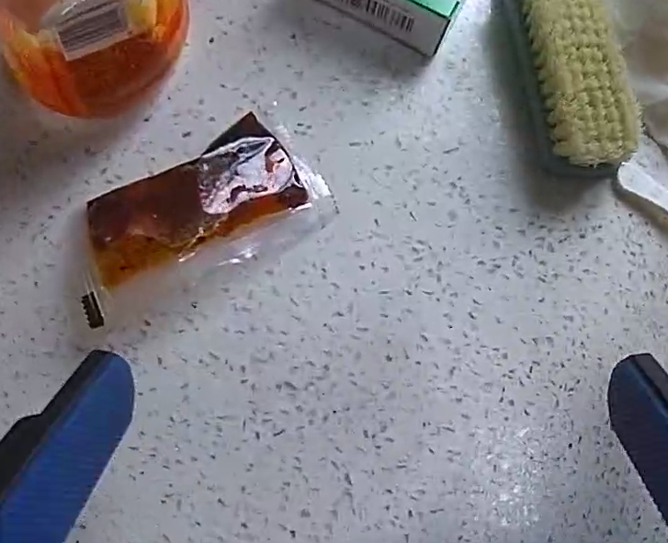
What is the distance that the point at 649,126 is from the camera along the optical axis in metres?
0.184

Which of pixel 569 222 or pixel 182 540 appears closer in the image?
pixel 182 540

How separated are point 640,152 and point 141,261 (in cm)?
17.5

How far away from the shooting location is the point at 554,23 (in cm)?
16.2

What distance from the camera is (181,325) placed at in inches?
6.16

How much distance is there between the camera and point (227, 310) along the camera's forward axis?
15.9cm

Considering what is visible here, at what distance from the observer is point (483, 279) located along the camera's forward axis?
0.552 ft

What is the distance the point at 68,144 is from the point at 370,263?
0.336 ft

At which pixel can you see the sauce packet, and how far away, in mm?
(201, 217), 147 mm

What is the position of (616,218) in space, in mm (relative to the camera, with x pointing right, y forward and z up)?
(98, 178, 16)

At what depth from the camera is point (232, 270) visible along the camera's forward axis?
16.1 centimetres

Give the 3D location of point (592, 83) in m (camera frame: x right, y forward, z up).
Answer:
(0.083, 0.160, 0.059)

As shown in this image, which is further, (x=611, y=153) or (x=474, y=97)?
(x=474, y=97)

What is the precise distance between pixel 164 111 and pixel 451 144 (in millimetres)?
93

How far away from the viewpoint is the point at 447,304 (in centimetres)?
16.6

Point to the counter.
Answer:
(358, 401)

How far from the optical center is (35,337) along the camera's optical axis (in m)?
0.150

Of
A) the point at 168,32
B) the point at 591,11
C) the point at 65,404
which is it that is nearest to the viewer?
the point at 65,404

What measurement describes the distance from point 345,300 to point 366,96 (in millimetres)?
67
